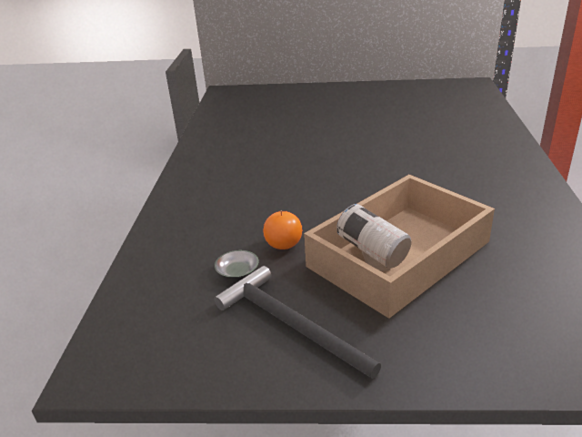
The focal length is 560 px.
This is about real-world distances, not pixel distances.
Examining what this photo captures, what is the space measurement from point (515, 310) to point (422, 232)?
257 millimetres

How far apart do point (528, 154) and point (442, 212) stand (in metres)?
0.41

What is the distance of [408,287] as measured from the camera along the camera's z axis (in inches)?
35.90

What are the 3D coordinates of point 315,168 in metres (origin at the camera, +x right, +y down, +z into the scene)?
(0.059, -0.122, 1.363)

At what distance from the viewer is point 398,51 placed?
1819 mm

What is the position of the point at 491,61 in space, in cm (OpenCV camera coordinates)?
(66.3, -51.8, 181.7)

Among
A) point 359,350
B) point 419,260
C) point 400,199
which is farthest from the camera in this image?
point 400,199

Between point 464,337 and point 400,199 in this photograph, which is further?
point 400,199

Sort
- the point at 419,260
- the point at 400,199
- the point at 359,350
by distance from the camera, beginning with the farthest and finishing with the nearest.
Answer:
the point at 400,199 → the point at 419,260 → the point at 359,350

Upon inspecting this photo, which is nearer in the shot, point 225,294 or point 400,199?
point 225,294

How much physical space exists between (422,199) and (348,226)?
0.828ft

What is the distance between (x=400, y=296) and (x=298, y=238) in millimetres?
247

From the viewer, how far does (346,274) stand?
0.95 metres

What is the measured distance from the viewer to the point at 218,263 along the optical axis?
1.04m

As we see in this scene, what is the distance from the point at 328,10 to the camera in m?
1.76

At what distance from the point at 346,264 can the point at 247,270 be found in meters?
0.20

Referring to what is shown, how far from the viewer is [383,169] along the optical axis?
133.9cm

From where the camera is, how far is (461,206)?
1.07 metres

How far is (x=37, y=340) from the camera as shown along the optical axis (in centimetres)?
222.0

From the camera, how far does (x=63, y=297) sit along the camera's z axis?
2.44m

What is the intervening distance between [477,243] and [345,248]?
0.25 metres

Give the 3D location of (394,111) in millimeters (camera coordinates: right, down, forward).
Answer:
(307, -317, 1641)
